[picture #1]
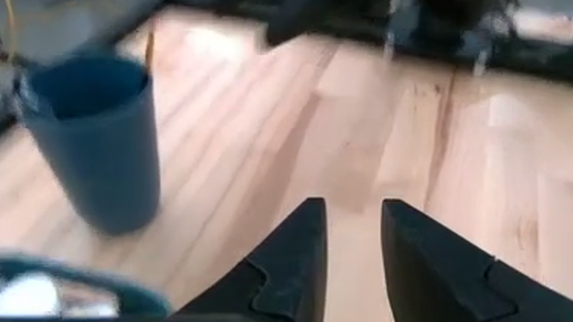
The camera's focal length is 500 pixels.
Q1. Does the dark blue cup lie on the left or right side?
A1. left

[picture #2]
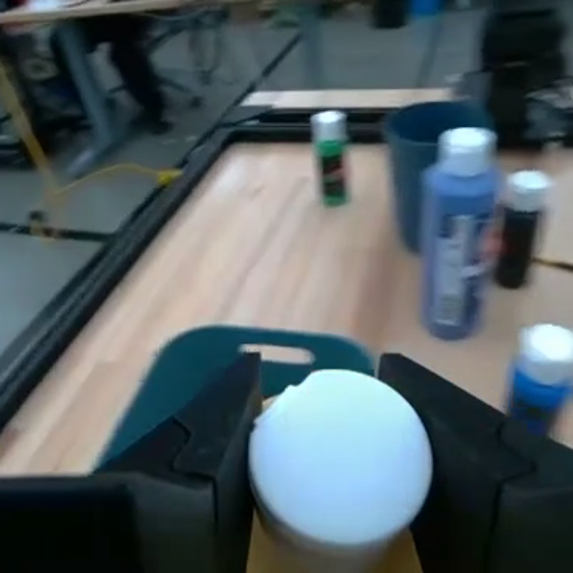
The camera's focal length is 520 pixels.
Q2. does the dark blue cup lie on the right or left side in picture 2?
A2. right

